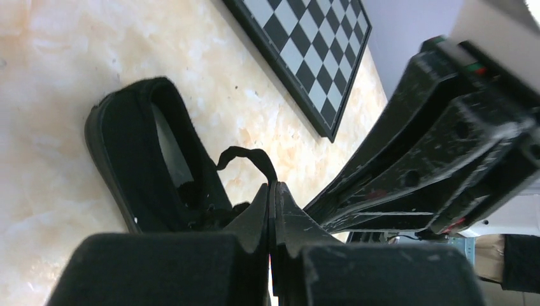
Tell me how far into the scene the point at (481, 63) sits, measured from the camera. Answer in inches. Round it. Digits only.
5
Tell me how far into the scene the point at (465, 48) sits, measured from the camera. Answer in inches. Round it. Digits only.
5
Tell me how far into the scene the point at (463, 111) sits, measured from the camera. Answer in inches. Round it. Digits only.
4
Tell me how far into the scene the point at (339, 181) sits, measured from the camera. Answer in inches. Round it. Digits only.
6
Tell me how far into the scene the point at (309, 101) sits, measured from the camera. Answer in inches. Round it. Digits only.
15
Tell me how far into the scene the point at (339, 156) sits, measured from the camera. Answer in inches. Round it. Digits only.
19
Determine whether the point at (257, 108) is positioned at a distance of less than 5.9 inches from the camera.
No
If I drew a straight line from the point at (309, 101) to the point at (465, 48), how long would it be? Answer in inches. Round it. Digits only.
10
